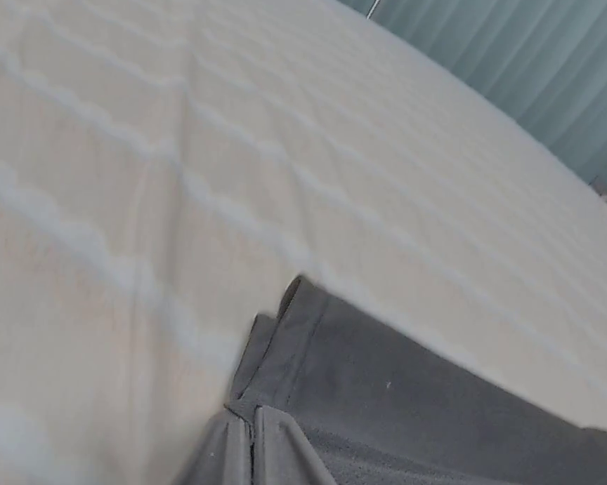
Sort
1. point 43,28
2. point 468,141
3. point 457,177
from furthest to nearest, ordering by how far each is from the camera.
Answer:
1. point 468,141
2. point 457,177
3. point 43,28

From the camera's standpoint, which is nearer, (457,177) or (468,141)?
(457,177)

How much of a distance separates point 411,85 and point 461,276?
49.6cm

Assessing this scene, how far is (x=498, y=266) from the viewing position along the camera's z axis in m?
0.326

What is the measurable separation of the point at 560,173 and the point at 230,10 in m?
1.048

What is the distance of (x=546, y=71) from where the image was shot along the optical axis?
4.260ft

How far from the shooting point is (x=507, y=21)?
4.018 feet

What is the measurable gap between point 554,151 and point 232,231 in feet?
5.916

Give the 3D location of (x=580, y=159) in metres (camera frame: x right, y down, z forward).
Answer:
(1.298, -0.366, 1.475)

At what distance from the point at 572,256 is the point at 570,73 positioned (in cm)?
128.2

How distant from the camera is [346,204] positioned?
260 millimetres

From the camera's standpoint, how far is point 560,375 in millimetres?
268

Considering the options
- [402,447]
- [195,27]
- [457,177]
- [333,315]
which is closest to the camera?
[402,447]

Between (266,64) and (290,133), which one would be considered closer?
(290,133)

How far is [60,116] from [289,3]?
0.696m

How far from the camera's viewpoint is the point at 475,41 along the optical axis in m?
1.306

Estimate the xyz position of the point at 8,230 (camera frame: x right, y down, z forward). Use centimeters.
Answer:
(-12.1, -0.4, 12.1)

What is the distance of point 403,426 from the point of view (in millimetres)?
153

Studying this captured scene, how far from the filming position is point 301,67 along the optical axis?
1.343ft

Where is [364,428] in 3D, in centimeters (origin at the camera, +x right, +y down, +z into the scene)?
(2.6, 7.6, 14.1)

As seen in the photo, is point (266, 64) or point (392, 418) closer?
point (392, 418)

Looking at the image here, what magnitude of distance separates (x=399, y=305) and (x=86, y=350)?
6.71 inches

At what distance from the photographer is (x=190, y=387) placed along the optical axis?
0.127m
